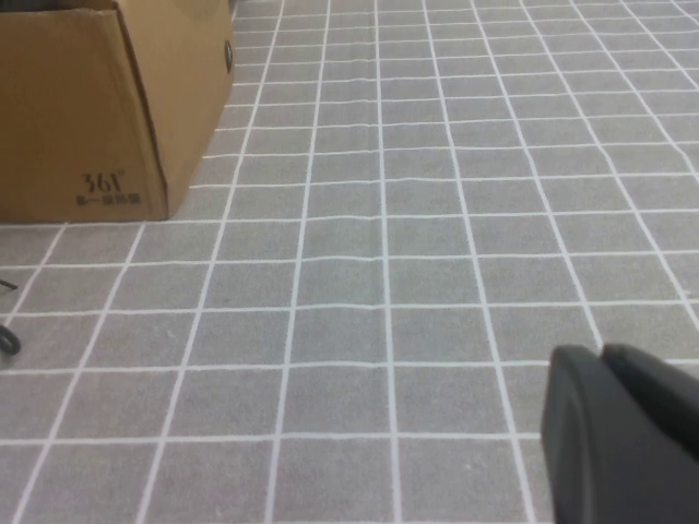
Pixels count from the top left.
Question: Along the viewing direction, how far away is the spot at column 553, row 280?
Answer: about 345 millimeters

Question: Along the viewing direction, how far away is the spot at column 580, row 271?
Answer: about 349 millimeters

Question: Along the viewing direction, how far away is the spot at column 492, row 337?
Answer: about 315 millimeters

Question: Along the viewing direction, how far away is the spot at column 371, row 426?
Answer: about 278 millimeters

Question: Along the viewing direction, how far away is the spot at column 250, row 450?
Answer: about 271 millimeters

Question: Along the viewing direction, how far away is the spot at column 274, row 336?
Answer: about 320 millimeters

